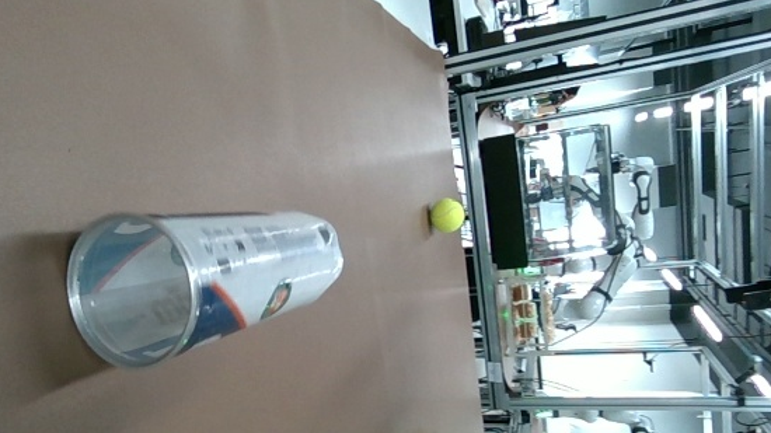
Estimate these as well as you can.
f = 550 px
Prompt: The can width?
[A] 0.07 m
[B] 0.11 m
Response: [A]

